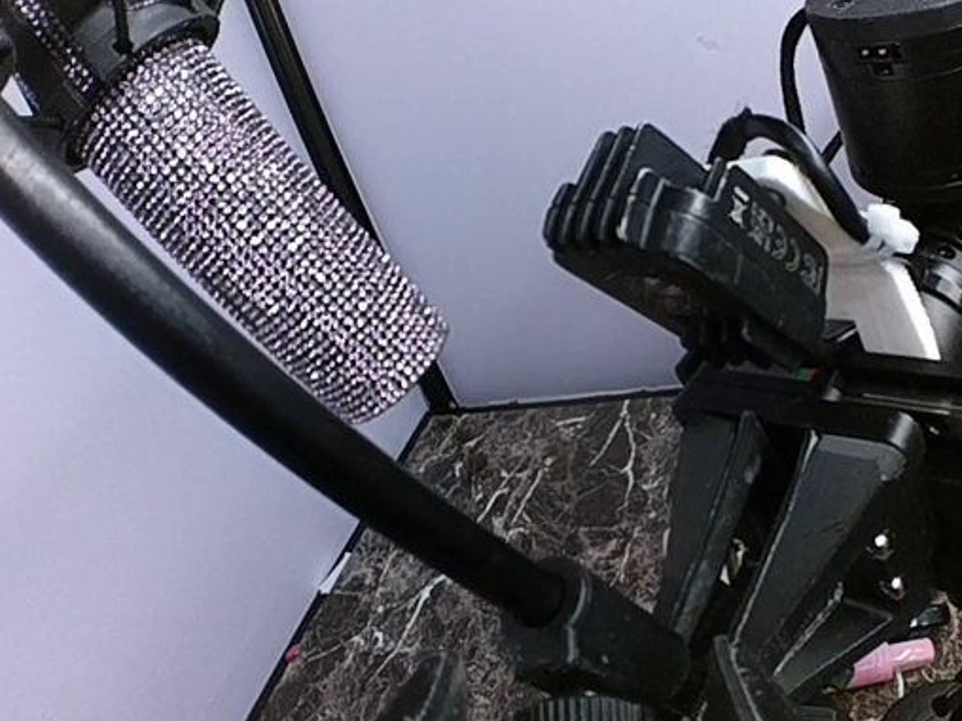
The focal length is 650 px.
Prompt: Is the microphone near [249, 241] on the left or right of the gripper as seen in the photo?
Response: Left.

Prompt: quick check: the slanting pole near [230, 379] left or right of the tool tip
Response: Left.

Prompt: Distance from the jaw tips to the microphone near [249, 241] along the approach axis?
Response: 2.2 inches.

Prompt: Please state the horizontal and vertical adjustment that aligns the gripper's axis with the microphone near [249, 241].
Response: 2.7 inches to the left, 2.2 inches up.

